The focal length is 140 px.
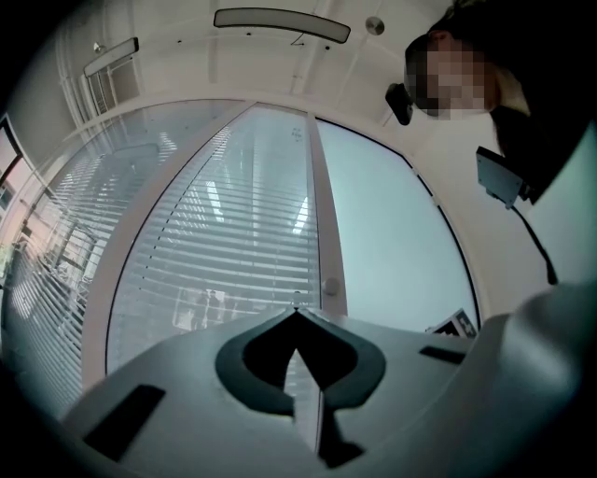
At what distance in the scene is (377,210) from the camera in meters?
0.469

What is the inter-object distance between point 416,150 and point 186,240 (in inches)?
79.76

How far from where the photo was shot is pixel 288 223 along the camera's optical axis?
1.025 feet

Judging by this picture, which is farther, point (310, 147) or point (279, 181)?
point (310, 147)

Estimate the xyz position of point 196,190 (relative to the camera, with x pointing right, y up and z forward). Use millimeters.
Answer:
(-254, 119, 291)

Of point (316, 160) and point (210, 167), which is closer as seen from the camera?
point (210, 167)

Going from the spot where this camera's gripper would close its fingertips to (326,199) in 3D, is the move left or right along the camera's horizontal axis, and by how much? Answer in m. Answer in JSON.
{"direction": "right", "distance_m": 0.066}

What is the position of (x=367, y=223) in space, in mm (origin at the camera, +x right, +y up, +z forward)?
(216, 49, 416)

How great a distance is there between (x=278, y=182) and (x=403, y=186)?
29.08 inches

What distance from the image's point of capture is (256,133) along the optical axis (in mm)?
498

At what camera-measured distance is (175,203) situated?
26.0 cm

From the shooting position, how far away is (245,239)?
269mm

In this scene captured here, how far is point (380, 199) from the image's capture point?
1.680 ft

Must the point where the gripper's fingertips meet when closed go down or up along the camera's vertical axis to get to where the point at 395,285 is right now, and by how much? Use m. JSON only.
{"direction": "down", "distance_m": 0.075}

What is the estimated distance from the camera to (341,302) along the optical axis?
246mm

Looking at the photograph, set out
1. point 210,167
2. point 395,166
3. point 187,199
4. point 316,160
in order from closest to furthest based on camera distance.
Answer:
point 187,199, point 210,167, point 316,160, point 395,166

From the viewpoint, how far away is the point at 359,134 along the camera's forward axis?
931 mm

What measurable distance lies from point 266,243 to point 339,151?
2.027ft

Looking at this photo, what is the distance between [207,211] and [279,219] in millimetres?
163

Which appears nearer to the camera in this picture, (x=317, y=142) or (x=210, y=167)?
(x=210, y=167)

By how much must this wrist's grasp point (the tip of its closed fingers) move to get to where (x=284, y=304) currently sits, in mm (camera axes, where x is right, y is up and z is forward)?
(-34, -60, 119)

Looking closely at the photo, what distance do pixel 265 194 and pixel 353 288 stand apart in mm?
307

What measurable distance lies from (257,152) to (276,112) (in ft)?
1.918

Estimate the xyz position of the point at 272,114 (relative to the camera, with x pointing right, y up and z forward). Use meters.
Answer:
(-0.159, 0.750, 0.674)

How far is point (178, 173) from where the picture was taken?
0.986 ft

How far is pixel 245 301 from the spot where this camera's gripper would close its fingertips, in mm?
151

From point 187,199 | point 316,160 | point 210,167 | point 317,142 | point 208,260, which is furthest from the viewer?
point 317,142
